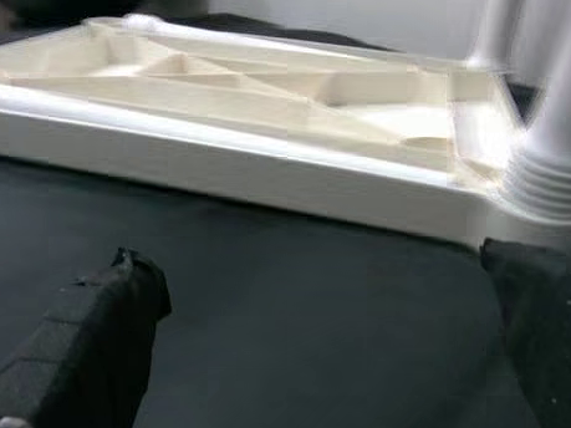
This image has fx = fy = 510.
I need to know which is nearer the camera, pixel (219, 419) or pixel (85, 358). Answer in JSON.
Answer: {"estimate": "pixel (85, 358)"}
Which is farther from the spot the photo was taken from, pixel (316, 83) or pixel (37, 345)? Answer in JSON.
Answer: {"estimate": "pixel (316, 83)"}
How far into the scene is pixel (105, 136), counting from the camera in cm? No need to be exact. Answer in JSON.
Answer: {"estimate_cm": 34}
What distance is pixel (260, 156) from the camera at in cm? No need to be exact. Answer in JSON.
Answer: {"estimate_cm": 31}
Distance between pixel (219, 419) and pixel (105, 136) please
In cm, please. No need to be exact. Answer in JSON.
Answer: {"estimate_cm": 22}
